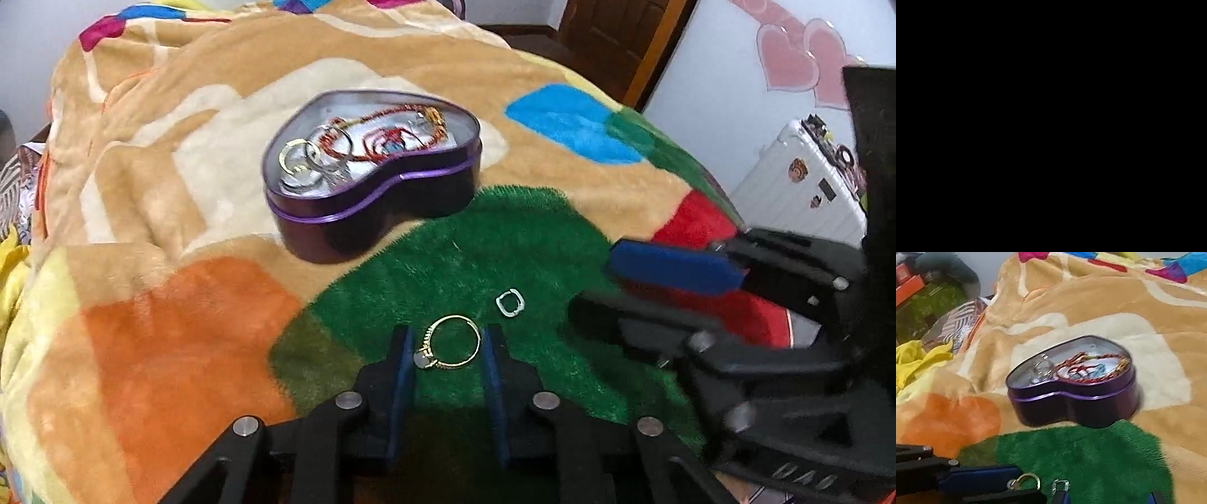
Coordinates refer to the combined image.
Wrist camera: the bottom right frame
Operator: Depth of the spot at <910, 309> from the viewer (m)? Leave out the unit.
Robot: 1.494
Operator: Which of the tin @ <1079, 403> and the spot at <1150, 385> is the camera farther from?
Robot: spot at <1150, 385>
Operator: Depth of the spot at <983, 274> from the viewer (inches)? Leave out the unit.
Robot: 67.6
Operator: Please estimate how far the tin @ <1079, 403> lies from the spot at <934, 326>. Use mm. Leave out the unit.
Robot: 1277
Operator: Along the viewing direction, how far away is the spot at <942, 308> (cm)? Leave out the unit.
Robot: 163.8
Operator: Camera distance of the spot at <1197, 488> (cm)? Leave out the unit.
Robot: 11.1
